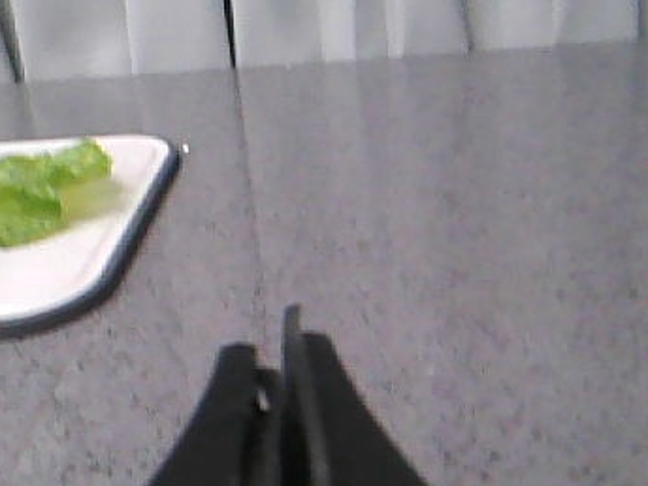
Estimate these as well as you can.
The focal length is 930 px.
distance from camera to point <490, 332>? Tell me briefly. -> Roughly 384 mm.
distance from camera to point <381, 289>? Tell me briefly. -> Roughly 422 mm.
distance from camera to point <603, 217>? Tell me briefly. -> Roughly 475 mm.
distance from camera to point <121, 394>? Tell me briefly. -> Roughly 360 mm.
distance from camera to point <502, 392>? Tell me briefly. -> Roughly 347 mm.
